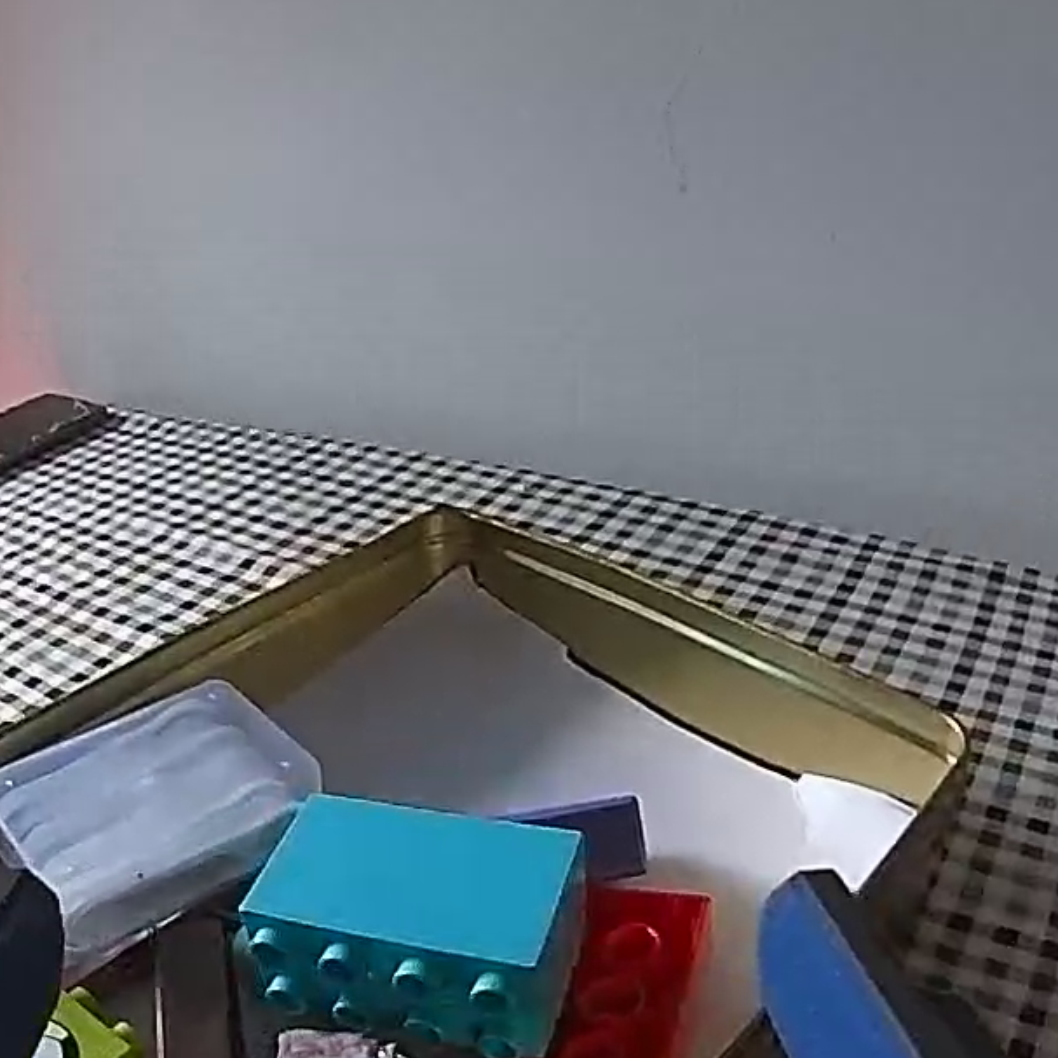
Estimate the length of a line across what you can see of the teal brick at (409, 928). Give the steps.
Actual size ≈ 4.7 cm
Endpoints: (390, 1036), (432, 809)
Apparent size = √((432 − 390)² + (1036 − 809)²) = 231 px
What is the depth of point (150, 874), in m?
0.236
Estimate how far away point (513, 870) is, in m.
0.204
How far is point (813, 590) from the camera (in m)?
0.385
